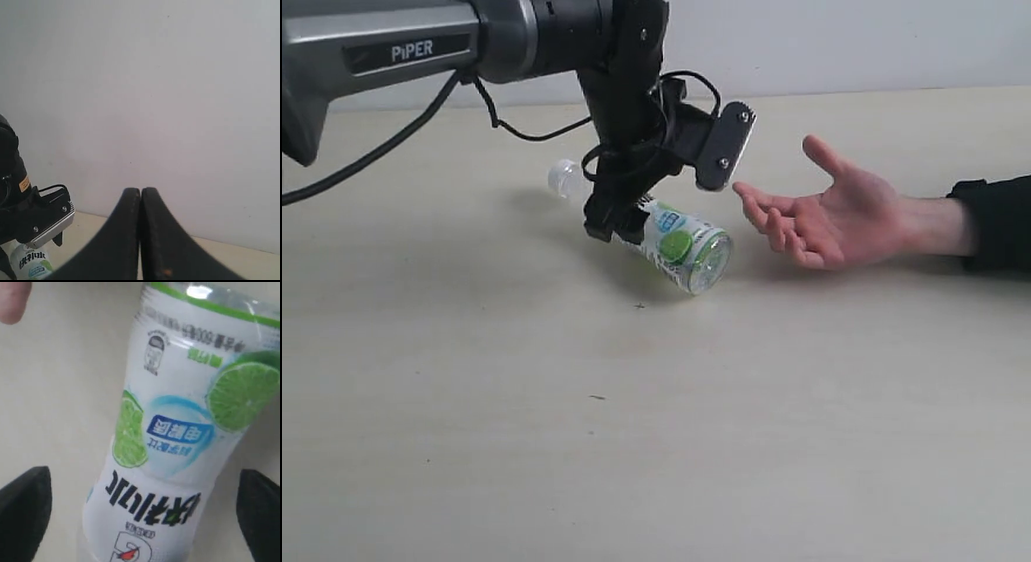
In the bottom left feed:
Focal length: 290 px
In the wrist camera image, does the gripper need to move up or down to point straight at the bottle at pixel <181, 431>? Head up to aim at the bottle at pixel <181, 431>.
By how much, and which way, is the bottle at pixel <181, 431> off to the side of the gripper? Roughly 13 millimetres to the right.
What's the distance from my viewpoint to the bottle at pixel <181, 431>? About 117 millimetres.
